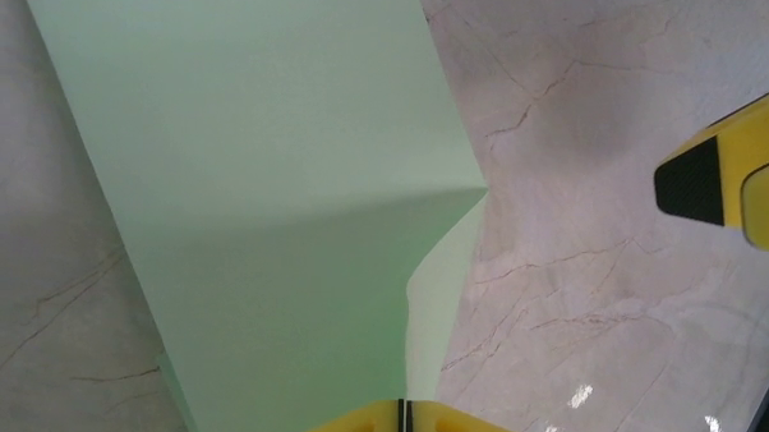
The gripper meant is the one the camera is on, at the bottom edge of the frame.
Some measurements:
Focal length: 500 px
<question>In 3D, how far are the fingertips from the part-folded mint-green paper at [251, 76]?</question>
<answer>9.4 cm</answer>
